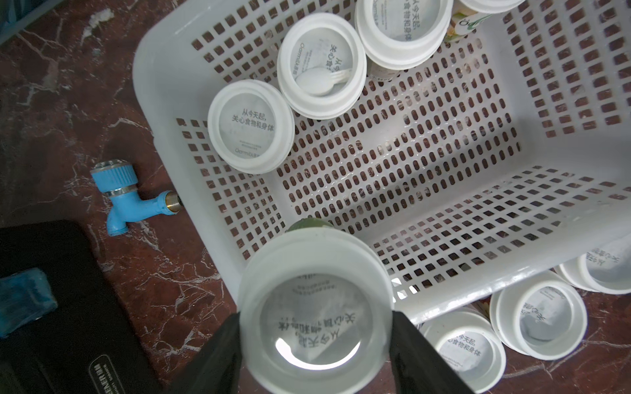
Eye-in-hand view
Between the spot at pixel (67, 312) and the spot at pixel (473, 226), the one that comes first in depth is the spot at pixel (473, 226).
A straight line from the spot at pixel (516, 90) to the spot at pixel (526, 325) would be 216mm long.
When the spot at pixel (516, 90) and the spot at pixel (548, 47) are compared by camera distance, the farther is the spot at pixel (516, 90).
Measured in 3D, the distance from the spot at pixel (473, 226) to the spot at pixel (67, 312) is 428mm.
